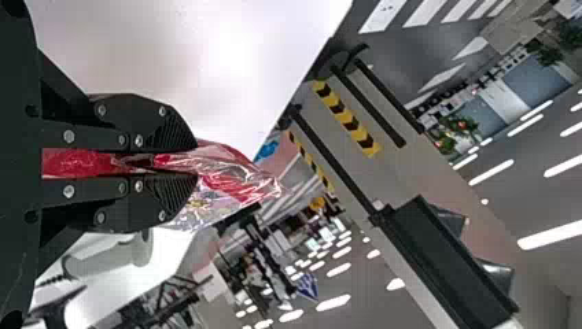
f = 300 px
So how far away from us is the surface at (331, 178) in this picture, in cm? 280 cm
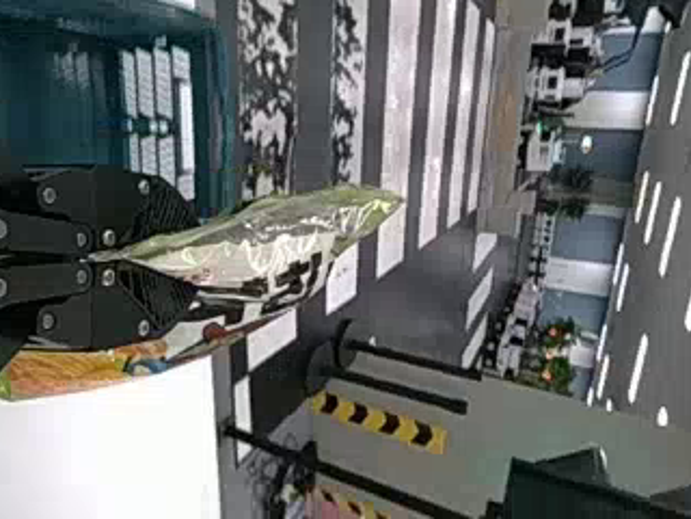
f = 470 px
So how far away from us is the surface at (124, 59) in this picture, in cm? 50 cm
